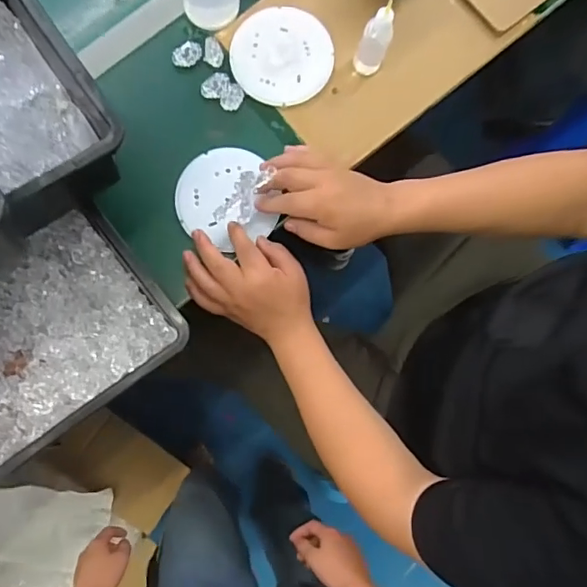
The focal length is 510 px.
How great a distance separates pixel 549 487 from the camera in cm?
38.9

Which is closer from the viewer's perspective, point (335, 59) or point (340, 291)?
point (335, 59)

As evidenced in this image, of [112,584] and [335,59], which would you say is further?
[335,59]

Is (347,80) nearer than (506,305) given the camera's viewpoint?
No

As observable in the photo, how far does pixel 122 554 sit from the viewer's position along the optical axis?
56.4cm

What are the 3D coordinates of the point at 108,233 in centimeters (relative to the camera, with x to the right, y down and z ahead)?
(-21.1, -6.5, 57.1)

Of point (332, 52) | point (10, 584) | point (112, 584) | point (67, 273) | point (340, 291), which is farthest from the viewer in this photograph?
point (340, 291)

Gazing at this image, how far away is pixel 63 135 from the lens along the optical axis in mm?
539

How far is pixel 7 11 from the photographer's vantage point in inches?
22.19

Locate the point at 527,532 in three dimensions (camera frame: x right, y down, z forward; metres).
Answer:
(0.181, 0.189, 0.395)

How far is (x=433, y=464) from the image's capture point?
1.951ft

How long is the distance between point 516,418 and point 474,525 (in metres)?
0.11

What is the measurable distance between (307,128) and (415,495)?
47.6cm

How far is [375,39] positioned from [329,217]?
0.802ft

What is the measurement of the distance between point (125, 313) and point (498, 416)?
0.41m

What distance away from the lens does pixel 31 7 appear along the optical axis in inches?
20.03

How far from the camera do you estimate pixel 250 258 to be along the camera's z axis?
61.1 cm

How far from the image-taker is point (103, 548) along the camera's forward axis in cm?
56.0

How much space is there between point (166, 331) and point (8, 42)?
1.171ft

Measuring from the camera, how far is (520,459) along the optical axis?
46.2 centimetres

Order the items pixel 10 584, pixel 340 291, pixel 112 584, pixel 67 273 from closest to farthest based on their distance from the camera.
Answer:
pixel 112 584, pixel 67 273, pixel 10 584, pixel 340 291

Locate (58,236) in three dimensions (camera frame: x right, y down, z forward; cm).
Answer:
(-27.3, -6.3, 57.6)

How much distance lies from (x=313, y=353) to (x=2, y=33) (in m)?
0.49
